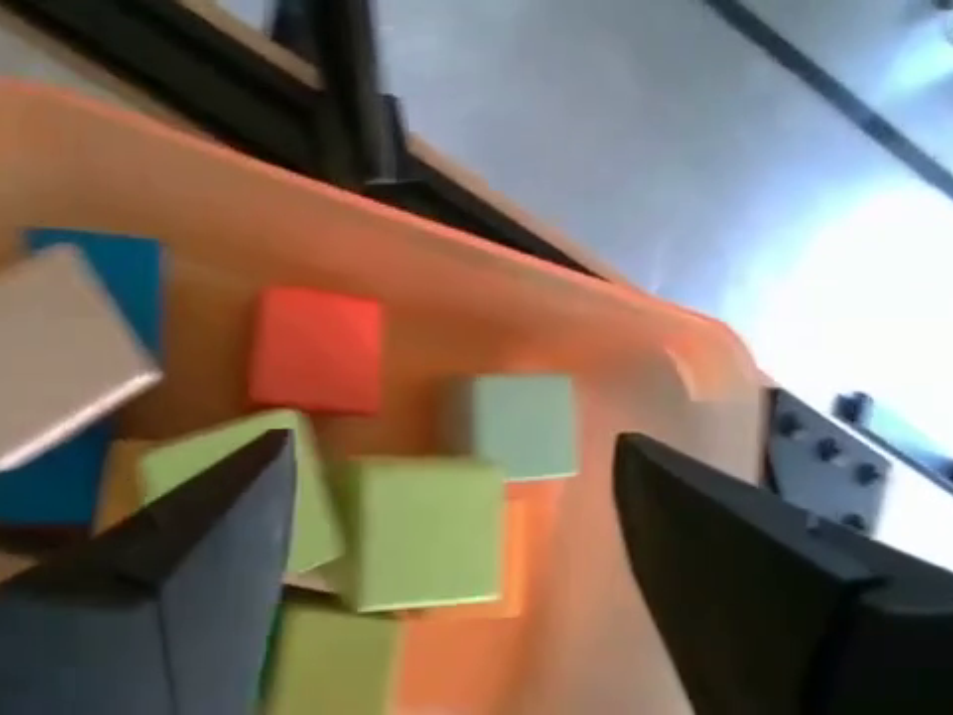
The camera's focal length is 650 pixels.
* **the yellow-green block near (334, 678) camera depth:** 13.8 cm
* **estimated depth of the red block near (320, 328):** 16.2 cm
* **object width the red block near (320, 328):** 3.1 cm
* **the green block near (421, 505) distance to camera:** 14.4 cm
